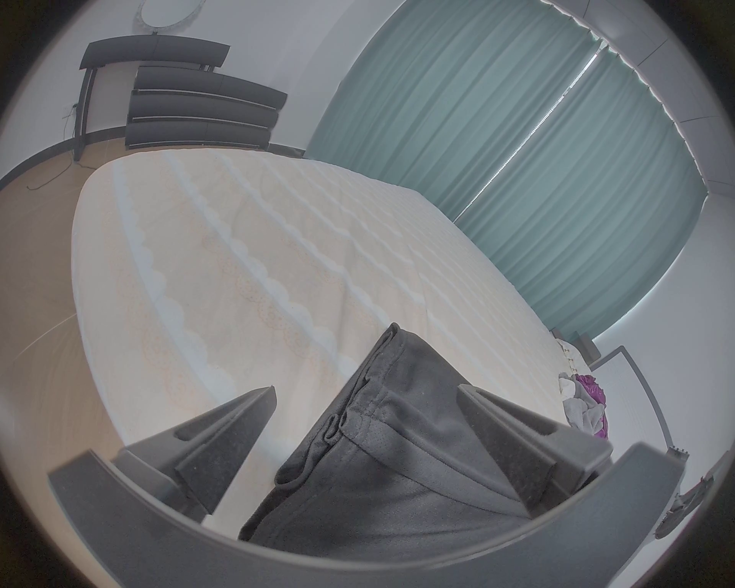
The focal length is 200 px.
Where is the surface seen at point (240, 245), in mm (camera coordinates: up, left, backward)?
(45, 117, -161)

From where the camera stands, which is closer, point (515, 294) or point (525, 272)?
point (515, 294)

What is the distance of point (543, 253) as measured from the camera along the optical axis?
117.8 cm

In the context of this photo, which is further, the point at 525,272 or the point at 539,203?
the point at 525,272

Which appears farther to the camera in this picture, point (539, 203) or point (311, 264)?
point (539, 203)

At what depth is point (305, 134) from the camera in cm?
158.4

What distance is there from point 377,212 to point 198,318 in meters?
0.399

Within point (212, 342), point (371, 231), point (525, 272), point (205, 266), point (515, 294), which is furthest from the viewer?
point (525, 272)

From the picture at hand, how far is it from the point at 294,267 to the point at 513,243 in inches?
64.96

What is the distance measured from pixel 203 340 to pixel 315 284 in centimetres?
10.7

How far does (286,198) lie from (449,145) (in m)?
1.581

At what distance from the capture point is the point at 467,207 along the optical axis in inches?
53.10

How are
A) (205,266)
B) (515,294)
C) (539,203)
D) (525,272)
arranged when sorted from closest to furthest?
(205,266)
(515,294)
(539,203)
(525,272)

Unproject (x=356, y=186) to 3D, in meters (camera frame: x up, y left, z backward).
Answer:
(0.286, 0.028, -0.486)

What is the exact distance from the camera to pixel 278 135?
139.7 cm

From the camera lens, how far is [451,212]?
1427 millimetres

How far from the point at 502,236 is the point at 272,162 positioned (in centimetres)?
157.8

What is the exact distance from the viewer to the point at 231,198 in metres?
0.189

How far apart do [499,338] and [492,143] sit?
1.512m

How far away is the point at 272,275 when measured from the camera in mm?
162

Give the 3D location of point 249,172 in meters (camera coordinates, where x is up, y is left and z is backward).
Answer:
(0.183, 0.176, -0.243)

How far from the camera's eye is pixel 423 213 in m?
0.784

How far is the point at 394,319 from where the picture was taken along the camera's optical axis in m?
0.217
